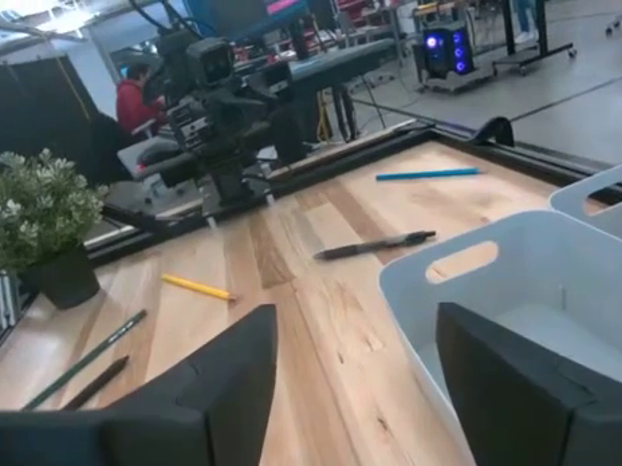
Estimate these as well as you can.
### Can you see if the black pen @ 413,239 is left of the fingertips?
No.

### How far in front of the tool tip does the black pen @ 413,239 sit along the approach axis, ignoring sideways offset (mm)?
About 361 mm.

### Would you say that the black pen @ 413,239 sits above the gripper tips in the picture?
Yes.

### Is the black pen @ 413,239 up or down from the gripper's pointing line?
Down.

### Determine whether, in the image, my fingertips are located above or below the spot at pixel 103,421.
Above.

